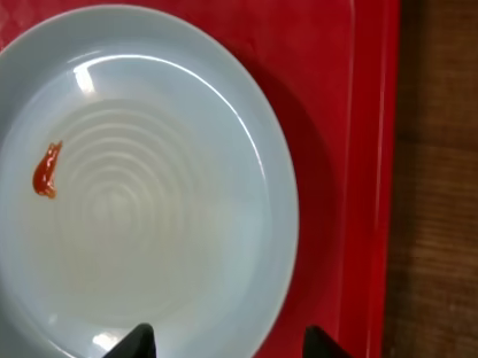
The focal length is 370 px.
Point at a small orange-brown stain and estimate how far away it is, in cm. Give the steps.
Location: (46, 171)
Opposite edges: (43, 196), (49, 145)
Apparent size = √((49 - 43)² + (196 - 145)²) = 51 px
Physical size ≈ 2.7 cm
Distance from the camera = focal length × physical size / apparent size = 370 × 2.7 / 51 = 19.6 cm
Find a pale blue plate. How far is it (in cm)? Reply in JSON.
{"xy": [117, 185], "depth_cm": 18.3}
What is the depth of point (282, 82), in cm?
16.0
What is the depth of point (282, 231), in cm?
14.9
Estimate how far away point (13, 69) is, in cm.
18.5
